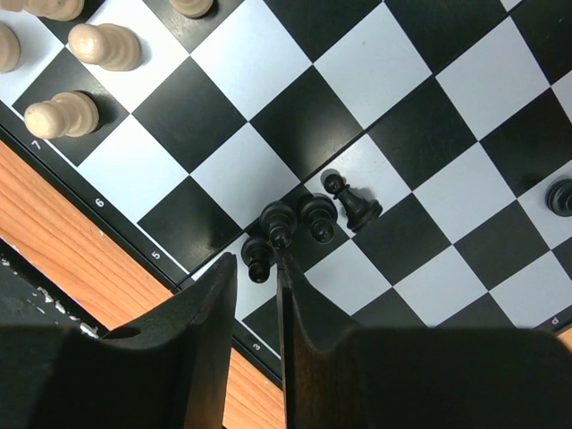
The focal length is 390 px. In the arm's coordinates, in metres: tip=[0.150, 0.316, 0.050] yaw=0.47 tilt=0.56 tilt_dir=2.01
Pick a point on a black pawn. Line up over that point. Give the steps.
Black pawn: at (571, 201)
Going straight down, the gripper lands at: (256, 262)
Gap right in the picture ~ 0.125 m
Gap up in the picture ~ 0.023 m
Picture right, in the arm's axes = (cos(yaw), sin(yaw)) = (cos(0.47), sin(0.47)) = (0.892, 0.453)
Picture up, in the arm's axes = (-sin(yaw), cos(yaw)) = (-0.453, 0.892)
Move = gap right * picture right + gap up * picture up = 0.125 * (0.892, 0.453) + 0.023 * (-0.453, 0.892) = (0.101, 0.077) m
New position = tip + move = (0.150, 0.316) + (0.101, 0.077) = (0.251, 0.393) m
Distance to move = sqrt(0.101**2 + 0.077**2) = 0.127 m
Already lined up (within 0.02 m)? 0.127 >= 0.02, so no
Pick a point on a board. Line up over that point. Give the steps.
Board: at (463, 102)
Going straight down, the gripper lands at: (256, 262)
Gap right in the picture ~ 0.079 m
Gap up in the picture ~ 0.060 m
Picture right, in the arm's axes = (cos(yaw), sin(yaw)) = (cos(0.47), sin(0.47)) = (0.892, 0.453)
Picture up, in the arm's axes = (-sin(yaw), cos(yaw)) = (-0.453, 0.892)
Move = gap right * picture right + gap up * picture up = 0.079 * (0.892, 0.453) + 0.060 * (-0.453, 0.892) = (0.043, 0.089) m
New position = tip + move = (0.150, 0.316) + (0.043, 0.089) = (0.193, 0.405) m
Distance to move = sqrt(0.043**2 + 0.089**2) = 0.099 m
Already lined up (within 0.02 m)? 0.099 >= 0.02, so no
